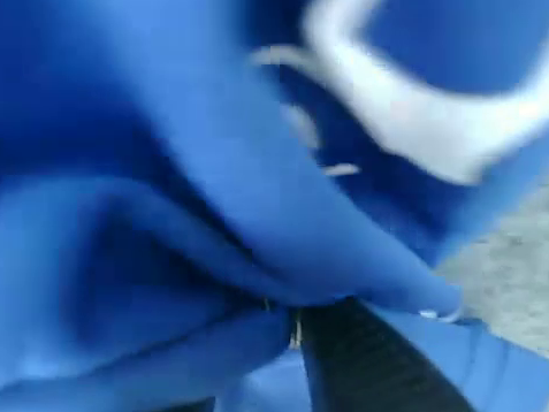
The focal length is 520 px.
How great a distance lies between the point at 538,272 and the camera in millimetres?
119

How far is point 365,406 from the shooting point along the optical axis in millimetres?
88

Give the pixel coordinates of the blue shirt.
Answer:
(161, 206)

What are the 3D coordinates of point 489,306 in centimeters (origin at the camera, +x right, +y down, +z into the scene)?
(5.3, 2.5, 12.7)

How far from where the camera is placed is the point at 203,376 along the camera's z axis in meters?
0.10

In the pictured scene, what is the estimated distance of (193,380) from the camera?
0.09 metres

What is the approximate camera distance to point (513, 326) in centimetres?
13.3

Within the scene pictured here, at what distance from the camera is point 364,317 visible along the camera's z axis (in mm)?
111

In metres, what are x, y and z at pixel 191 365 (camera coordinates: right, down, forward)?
(-0.015, 0.029, 0.096)

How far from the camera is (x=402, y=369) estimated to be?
0.09 meters

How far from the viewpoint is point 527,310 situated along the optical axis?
0.13m
